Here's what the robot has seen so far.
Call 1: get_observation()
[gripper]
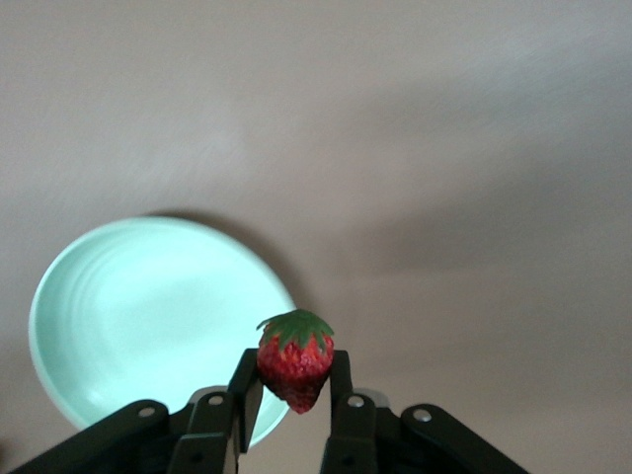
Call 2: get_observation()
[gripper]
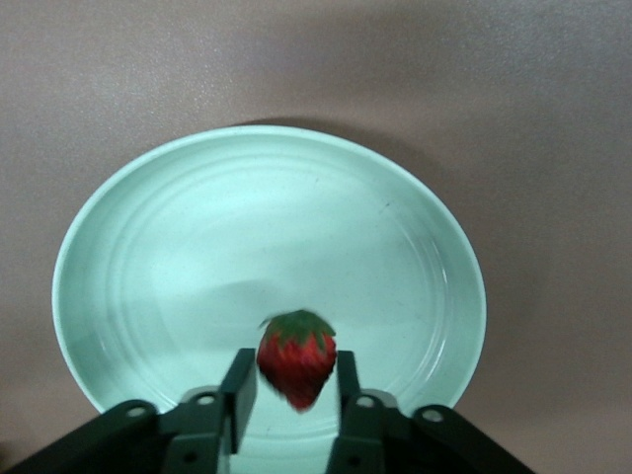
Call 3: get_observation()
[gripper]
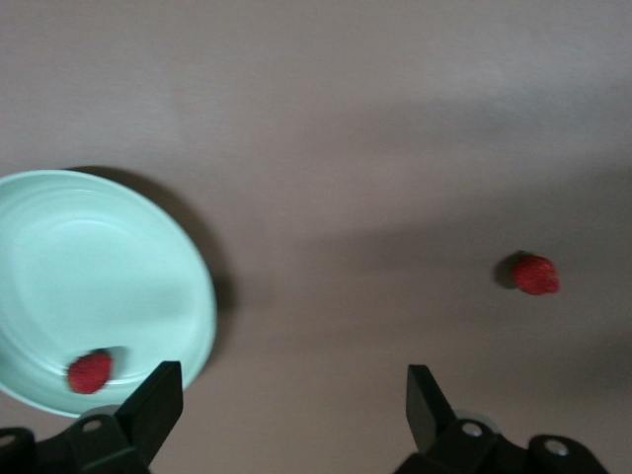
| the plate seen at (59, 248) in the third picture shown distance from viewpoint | 28.8 cm. |
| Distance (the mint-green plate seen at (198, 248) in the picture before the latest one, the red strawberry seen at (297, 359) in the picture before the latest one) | 7.9 cm. |
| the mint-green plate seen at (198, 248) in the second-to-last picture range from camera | 18.5 cm. |
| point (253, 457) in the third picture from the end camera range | 33.1 cm. |
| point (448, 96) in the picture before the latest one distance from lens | 16.1 cm. |
